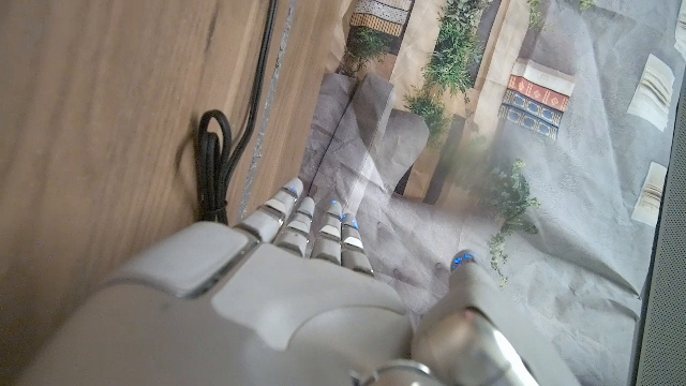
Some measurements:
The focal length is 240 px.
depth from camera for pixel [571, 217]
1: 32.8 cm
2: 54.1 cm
2
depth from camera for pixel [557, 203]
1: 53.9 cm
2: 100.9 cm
1
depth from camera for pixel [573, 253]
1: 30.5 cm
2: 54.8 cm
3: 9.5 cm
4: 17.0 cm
2
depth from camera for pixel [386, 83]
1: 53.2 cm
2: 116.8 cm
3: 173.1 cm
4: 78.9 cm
1
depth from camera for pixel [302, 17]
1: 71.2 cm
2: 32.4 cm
2
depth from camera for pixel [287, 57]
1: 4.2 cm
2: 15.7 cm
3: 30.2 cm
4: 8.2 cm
3
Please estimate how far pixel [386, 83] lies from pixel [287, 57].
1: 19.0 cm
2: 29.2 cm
2
